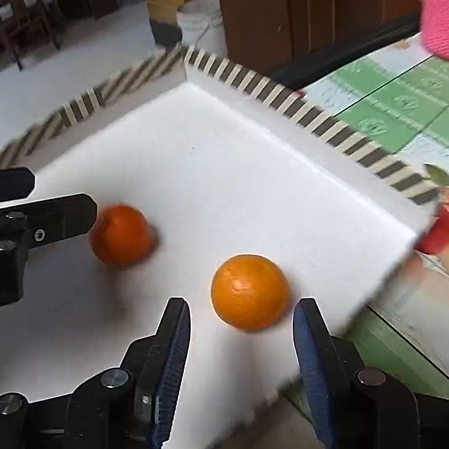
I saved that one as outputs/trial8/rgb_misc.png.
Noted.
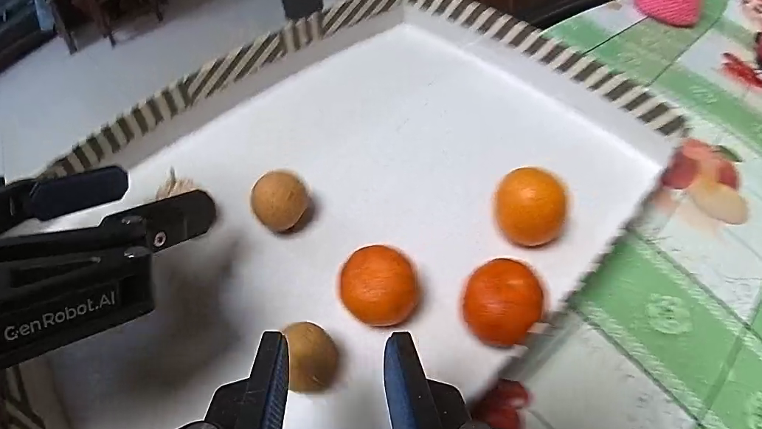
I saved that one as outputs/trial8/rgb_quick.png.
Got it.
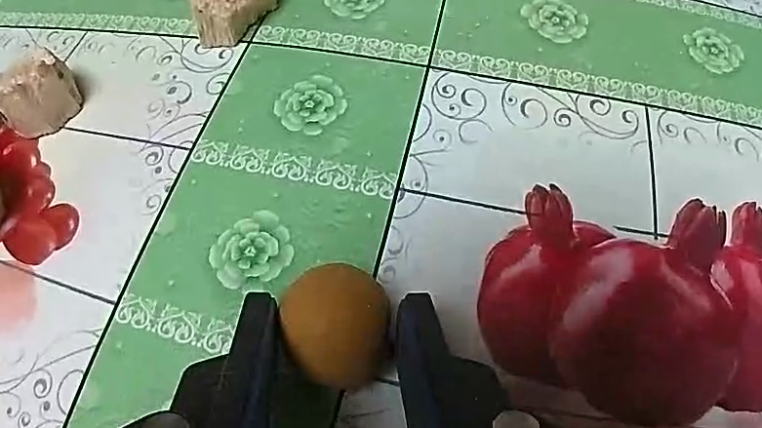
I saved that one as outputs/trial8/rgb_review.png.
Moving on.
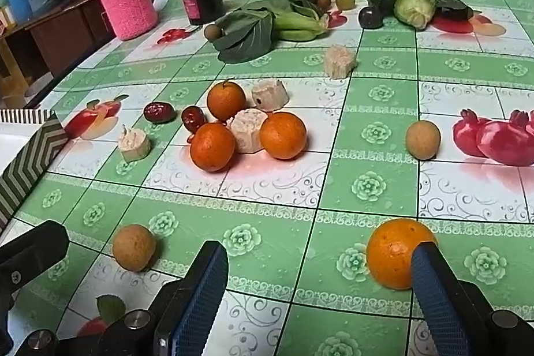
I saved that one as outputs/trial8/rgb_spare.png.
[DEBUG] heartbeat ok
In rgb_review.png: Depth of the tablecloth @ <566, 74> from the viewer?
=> About 0.171 metres.
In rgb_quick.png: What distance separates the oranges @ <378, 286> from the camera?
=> About 0.162 metres.
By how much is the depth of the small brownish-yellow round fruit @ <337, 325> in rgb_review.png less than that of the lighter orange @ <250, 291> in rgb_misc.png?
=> 0.034 metres.
